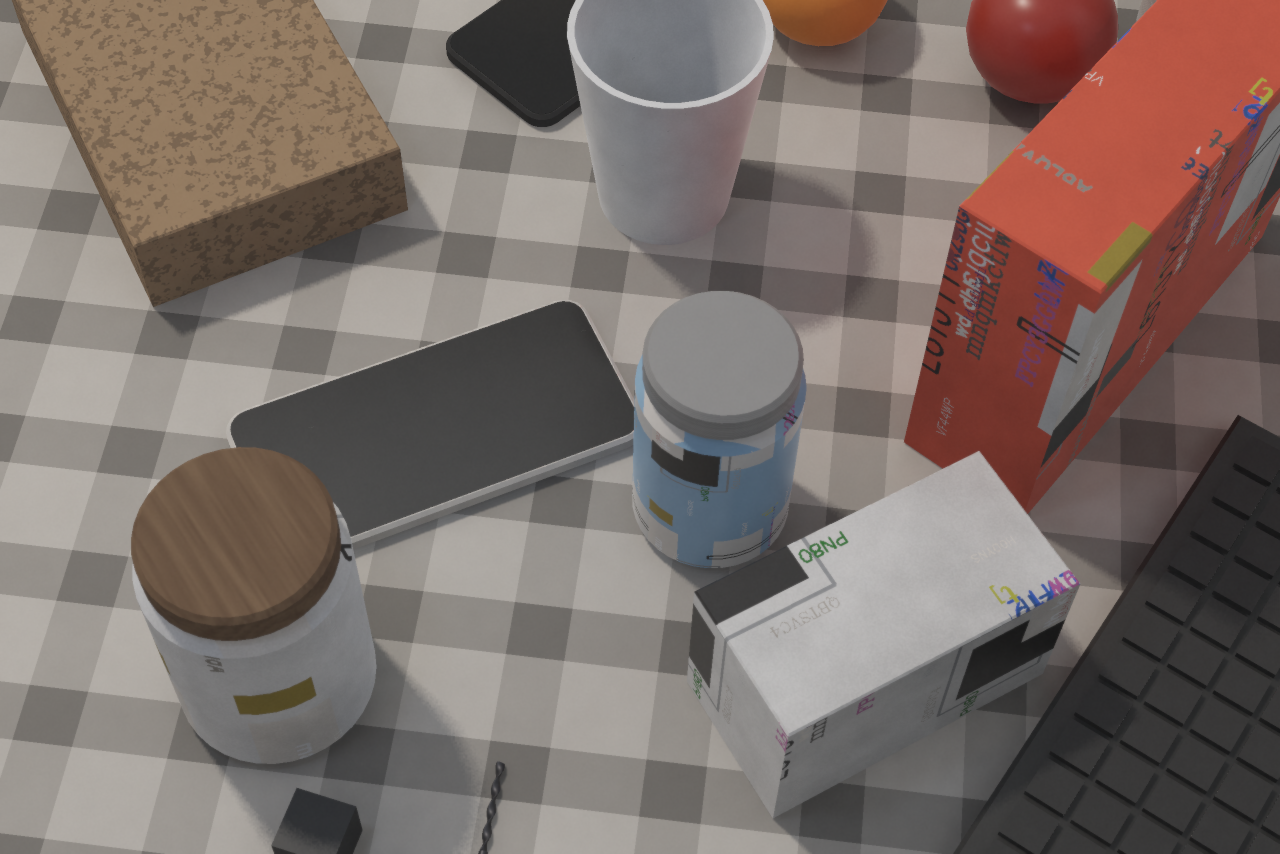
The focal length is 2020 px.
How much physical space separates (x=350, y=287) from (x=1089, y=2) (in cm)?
34.6

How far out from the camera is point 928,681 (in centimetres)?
70.8

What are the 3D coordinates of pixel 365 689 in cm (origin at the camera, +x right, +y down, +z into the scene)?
(-10.2, 9.7, 74.6)

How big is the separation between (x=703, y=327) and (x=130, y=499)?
25.0 centimetres

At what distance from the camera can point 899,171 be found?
2.972ft

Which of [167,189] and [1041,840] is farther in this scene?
[167,189]

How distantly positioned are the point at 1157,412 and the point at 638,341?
218 mm

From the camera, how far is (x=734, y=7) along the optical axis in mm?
835

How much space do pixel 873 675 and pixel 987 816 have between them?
0.264 feet

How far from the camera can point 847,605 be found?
2.308 ft

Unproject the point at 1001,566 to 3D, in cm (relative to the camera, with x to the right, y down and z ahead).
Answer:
(12.8, 4.9, 71.3)

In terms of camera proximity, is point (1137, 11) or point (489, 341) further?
point (1137, 11)

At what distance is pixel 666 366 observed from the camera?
0.715 metres

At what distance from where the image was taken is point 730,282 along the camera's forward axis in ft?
2.857

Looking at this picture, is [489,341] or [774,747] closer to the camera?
[774,747]

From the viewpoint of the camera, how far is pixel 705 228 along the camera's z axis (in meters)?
0.880

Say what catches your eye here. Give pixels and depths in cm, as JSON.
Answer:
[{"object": "jar", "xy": [254, 604], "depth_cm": 65.6}, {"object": "cup", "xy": [659, 145], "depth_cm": 81.2}]

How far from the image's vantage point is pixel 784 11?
0.914 metres
